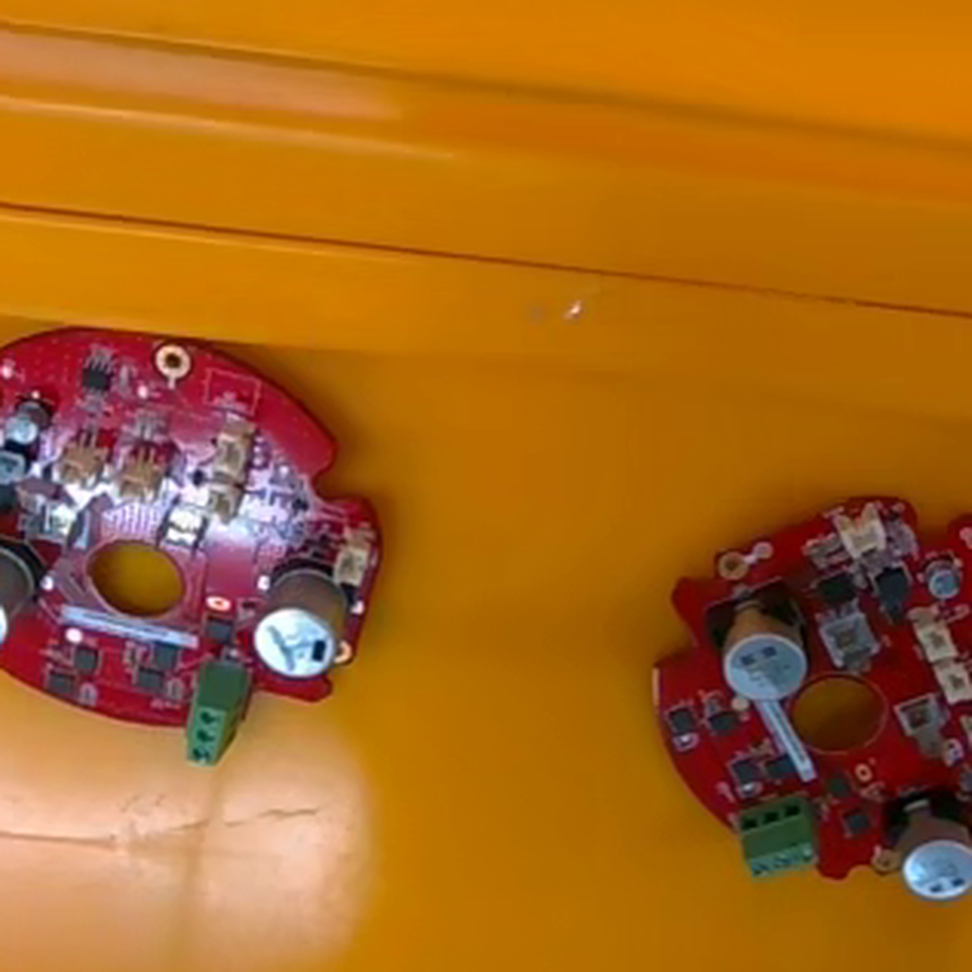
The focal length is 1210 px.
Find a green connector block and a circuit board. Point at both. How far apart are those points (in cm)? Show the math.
Green connector block: at (219, 703), depth ≈ 24.5 cm
Circuit board: at (964, 663), depth ≈ 24.8 cm
Difference in the image plane ≈ 15.3 cm
Depth difference = 24.8 - 24.5 = 0.3 cm
Straight-line distance = √(difference in the image plane² + depth difference²) = √(15.3² + 0.3²) = 15.3 cm
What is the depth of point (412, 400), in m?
0.24
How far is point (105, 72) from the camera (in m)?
0.19
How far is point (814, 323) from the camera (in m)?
0.17
